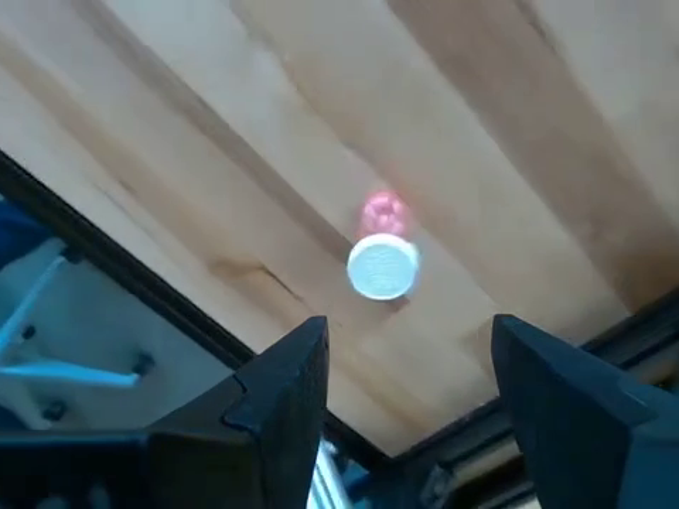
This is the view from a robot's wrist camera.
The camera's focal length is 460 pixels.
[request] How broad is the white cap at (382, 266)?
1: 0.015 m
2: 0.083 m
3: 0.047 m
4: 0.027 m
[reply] 4
